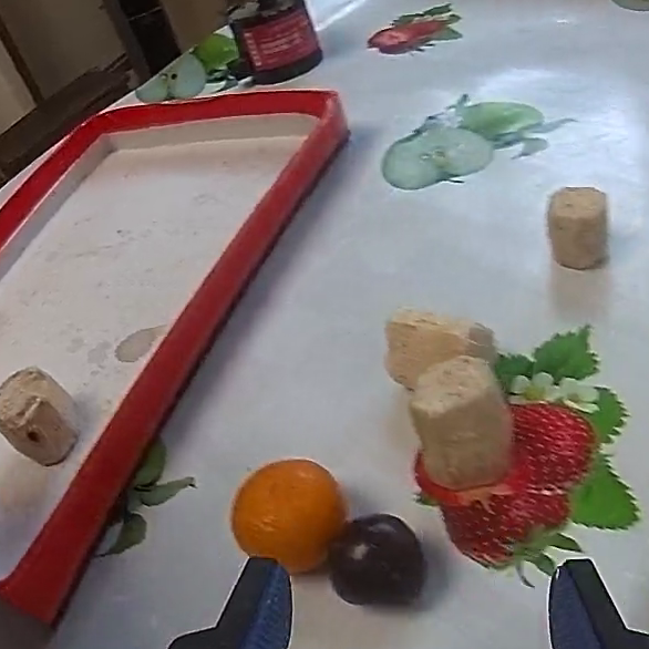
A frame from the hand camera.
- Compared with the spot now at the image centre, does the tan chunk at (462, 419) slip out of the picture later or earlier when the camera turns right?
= later
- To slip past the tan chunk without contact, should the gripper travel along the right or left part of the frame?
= left
